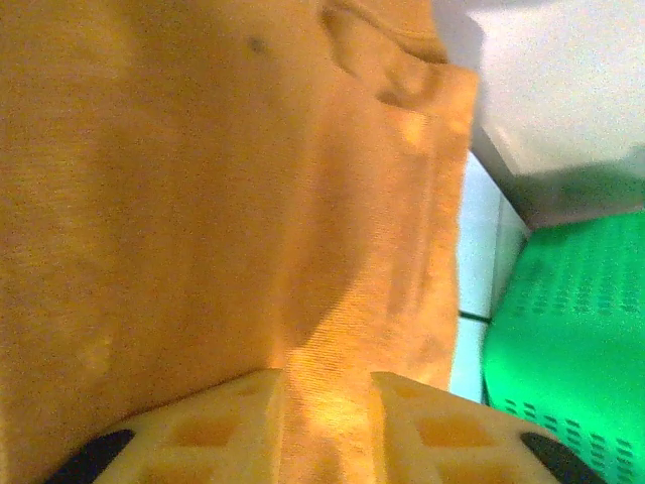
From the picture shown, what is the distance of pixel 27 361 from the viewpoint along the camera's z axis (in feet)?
0.189

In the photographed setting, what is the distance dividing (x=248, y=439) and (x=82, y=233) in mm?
42

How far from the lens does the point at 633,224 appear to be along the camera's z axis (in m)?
0.307

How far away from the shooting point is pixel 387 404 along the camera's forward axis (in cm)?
7.4

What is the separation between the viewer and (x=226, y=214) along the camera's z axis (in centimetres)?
8.5

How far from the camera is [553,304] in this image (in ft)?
0.878

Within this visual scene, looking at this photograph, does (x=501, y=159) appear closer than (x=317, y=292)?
No

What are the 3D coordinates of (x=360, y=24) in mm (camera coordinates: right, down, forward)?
(12, -66, 120)

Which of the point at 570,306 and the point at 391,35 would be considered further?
the point at 570,306

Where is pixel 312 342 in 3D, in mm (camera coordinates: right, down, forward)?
(-2, 25, 104)

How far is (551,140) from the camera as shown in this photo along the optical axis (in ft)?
0.829

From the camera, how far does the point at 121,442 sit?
0.199 ft

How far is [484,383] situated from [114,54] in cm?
29.2

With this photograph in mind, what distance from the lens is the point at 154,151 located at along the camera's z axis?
74 mm

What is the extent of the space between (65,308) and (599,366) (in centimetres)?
25.9

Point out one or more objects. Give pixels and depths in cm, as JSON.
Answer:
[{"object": "basket wall", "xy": [564, 333], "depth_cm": 24.5}]

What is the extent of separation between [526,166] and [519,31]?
148 mm

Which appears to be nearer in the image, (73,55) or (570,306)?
(73,55)
